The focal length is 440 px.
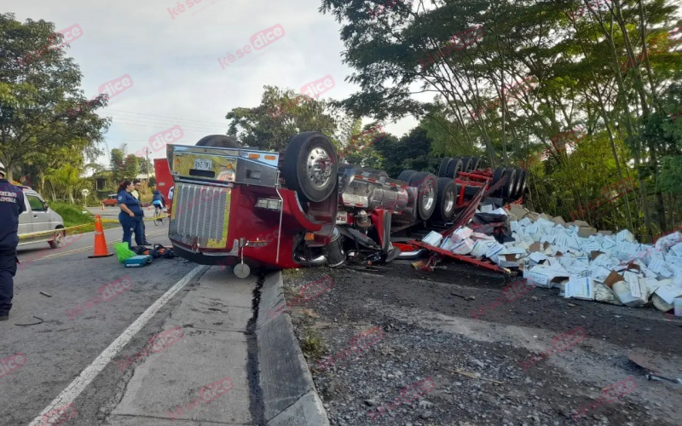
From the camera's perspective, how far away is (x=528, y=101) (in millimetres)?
17156

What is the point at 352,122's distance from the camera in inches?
1346

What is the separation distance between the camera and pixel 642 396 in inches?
117

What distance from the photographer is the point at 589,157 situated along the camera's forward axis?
1391 cm

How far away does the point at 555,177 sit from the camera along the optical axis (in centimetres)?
1524

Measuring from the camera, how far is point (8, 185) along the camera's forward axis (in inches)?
175

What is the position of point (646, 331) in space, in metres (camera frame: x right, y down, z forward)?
(3.22, 1.24, 4.68)

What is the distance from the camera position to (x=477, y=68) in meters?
17.2

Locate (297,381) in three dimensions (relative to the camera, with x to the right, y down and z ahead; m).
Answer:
(-0.29, 1.10, 2.90)

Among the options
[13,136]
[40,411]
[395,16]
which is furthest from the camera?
[13,136]

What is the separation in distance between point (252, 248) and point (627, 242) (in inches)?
262

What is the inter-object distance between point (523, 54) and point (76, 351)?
1606 cm

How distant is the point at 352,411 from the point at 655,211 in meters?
11.6

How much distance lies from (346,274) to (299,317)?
8.77 ft

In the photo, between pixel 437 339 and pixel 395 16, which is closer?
pixel 437 339

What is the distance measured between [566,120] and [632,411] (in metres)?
16.0

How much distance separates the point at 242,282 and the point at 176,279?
3.05 feet

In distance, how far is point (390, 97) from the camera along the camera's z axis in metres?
17.7

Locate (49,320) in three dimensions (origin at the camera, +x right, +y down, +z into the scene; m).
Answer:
(-2.78, 1.03, 4.23)

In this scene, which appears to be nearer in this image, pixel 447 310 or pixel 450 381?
pixel 450 381

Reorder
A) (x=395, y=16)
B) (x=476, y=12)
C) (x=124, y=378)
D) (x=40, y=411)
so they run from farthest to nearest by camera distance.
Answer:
(x=395, y=16) → (x=476, y=12) → (x=124, y=378) → (x=40, y=411)

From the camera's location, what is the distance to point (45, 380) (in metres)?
2.94
